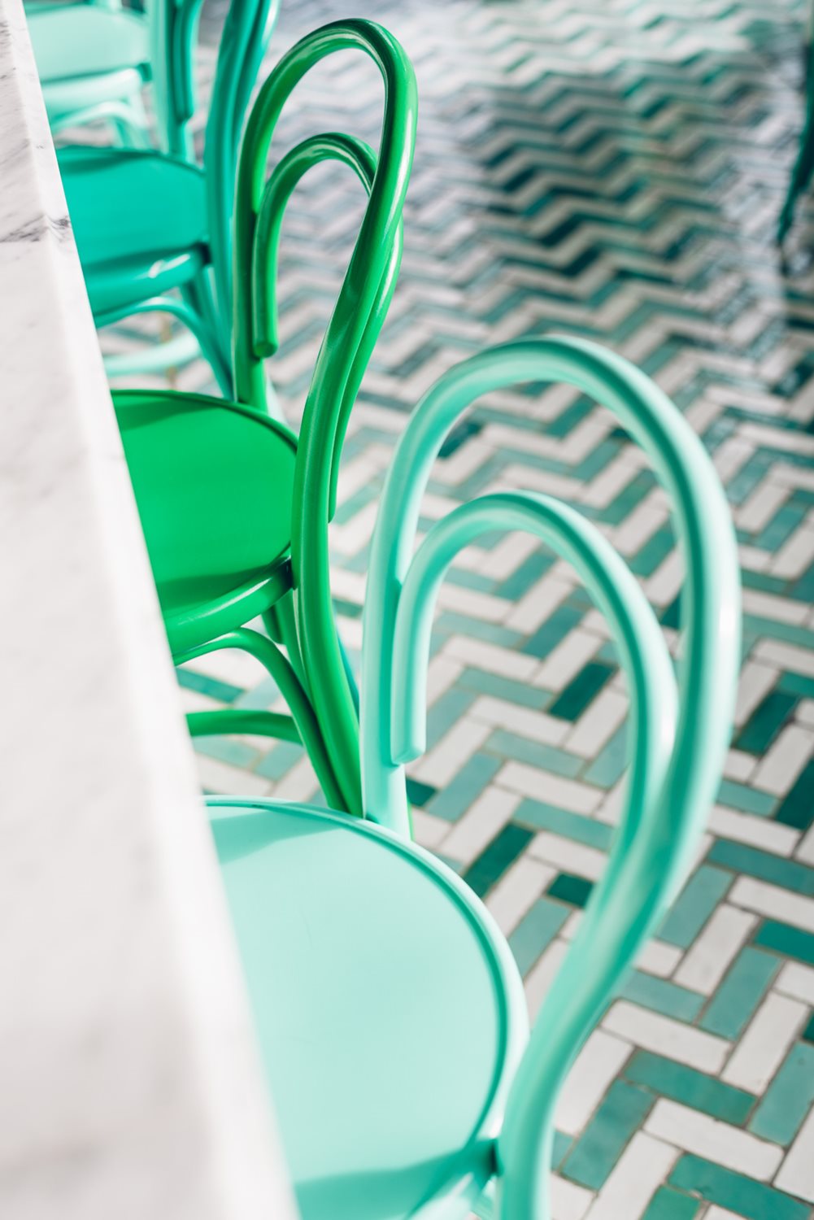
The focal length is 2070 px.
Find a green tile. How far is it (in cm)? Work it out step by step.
Position in the image: (689, 1087)
Edges: (629, 1061), (748, 1112)
Span in the image = √((748 - 629)² + (1112 - 1061)²) = 129 px
Physical span ≈ 13.1 cm
Depth = focal length × physical span / span in the image = 2070 × 13.1 / 129 = 210.2 cm
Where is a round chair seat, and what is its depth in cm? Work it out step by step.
Position in the image: (209, 505)
Edges: (187, 395), (231, 627)
Span in the image = √((231 - 187)² + (627 - 395)²) = 236 px
Physical span ≈ 21.2 cm
Depth = focal length × physical span / span in the image = 2070 × 21.2 / 236 = 185.9 cm
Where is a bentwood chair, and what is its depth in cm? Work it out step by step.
Position in the image: (248, 460)
Edges: (236, 729), (327, 27)
Span in the image = √((327 - 236)² + (729 - 27)²) = 708 px
Physical span ≈ 61.9 cm
Depth = focal length × physical span / span in the image = 2070 × 61.9 / 708 = 181.0 cm
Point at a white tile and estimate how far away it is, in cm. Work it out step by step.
Position in the image: (713, 1139)
Edges: (650, 1114), (777, 1166)
Span in the image = √((777 - 650)² + (1166 - 1114)²) = 137 px
Physical span ≈ 13.4 cm
Depth = focal length × physical span / span in the image = 2070 × 13.4 / 137 = 202.5 cm
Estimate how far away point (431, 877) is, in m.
1.55
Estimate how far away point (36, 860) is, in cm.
112.5
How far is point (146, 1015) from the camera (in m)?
1.07
